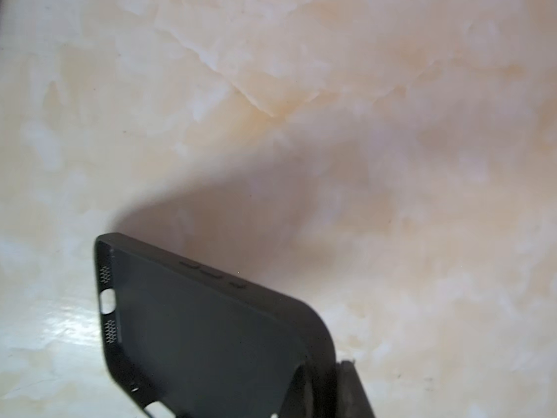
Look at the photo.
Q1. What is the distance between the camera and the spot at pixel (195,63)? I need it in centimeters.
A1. About 17.4cm.

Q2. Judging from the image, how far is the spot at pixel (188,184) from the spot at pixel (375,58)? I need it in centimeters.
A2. I'd say 11.7cm.

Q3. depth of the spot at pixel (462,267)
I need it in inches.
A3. Its depth is about 7.0in.

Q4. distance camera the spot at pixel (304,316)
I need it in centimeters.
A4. It's roughly 9.2cm from the lens.

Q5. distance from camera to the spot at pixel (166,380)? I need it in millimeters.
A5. It's roughly 153mm from the lens.

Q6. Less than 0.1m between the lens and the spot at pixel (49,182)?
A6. No.

